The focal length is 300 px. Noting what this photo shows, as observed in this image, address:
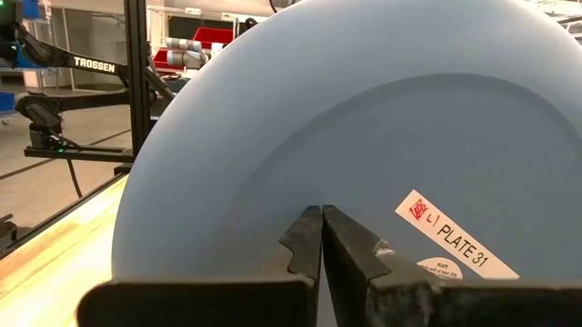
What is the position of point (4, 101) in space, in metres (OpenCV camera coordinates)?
(-2.785, -0.621, 2.826)

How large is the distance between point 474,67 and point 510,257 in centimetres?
8.1

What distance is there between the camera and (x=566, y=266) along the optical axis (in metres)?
0.122

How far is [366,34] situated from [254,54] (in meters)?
0.039

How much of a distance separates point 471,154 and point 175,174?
108 mm

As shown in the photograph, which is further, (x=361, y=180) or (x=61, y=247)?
(x=61, y=247)

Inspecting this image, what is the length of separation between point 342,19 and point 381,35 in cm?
1.4

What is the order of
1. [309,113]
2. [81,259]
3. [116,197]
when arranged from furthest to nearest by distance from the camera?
[116,197], [81,259], [309,113]

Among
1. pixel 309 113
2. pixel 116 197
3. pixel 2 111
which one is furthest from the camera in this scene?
pixel 2 111

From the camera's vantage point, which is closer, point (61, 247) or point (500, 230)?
point (500, 230)

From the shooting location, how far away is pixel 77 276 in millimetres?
345

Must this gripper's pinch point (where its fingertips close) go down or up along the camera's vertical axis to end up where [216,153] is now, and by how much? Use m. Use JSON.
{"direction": "up", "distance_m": 0.022}

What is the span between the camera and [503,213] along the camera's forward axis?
0.384 ft

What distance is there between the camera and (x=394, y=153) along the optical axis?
107mm

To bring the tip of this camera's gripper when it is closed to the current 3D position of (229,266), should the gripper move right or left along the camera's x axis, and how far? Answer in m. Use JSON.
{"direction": "left", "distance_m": 0.033}

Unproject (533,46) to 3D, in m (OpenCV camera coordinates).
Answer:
(0.086, -0.042, 0.104)

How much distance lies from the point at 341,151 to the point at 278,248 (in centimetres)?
4.6

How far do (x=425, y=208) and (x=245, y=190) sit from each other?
69 millimetres

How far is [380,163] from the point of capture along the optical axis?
0.351ft

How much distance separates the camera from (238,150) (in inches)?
3.95

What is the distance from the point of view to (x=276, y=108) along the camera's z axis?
9.9 cm

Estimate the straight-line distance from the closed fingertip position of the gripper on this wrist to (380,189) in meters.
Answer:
0.024

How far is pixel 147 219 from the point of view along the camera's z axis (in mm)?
106

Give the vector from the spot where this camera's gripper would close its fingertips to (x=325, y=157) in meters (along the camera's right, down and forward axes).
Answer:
(0.001, -0.021, -0.006)

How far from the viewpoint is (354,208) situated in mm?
110

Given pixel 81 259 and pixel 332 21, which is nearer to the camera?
pixel 332 21

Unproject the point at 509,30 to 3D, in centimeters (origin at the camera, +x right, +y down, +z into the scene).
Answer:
(7.7, -4.8, 10.3)
